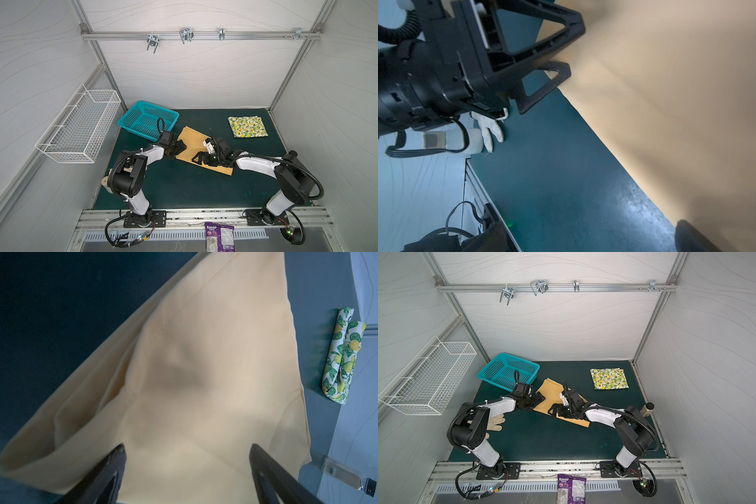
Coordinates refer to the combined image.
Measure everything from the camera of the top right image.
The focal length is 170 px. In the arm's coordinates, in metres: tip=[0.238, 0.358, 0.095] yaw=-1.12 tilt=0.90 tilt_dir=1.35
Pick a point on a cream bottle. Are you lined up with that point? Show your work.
Cream bottle: pixel (454, 141)
Spot straight below the gripper: (650, 197)
Error right in the picture ≈ -0.439 m
Error up in the picture ≈ 0.048 m
Picture right, in the arm's axes = (cos(yaw), sin(yaw)) = (cos(-1.12), sin(-1.12)) = (0.436, -0.900)
Picture up, in the arm's axes = (-sin(yaw), cos(yaw)) = (0.900, 0.436)
Move = error right * picture right + error up * picture up = -0.439 * (0.436, -0.900) + 0.048 * (0.900, 0.436) = (-0.148, 0.416) m
Goal = tip + move = (0.238, 0.358) + (-0.148, 0.416) = (0.090, 0.774) m
Distance to move = sqrt((-0.148)^2 + 0.416^2) = 0.442 m
Lined up (within 0.02 m)? 0.442 >= 0.02, so no
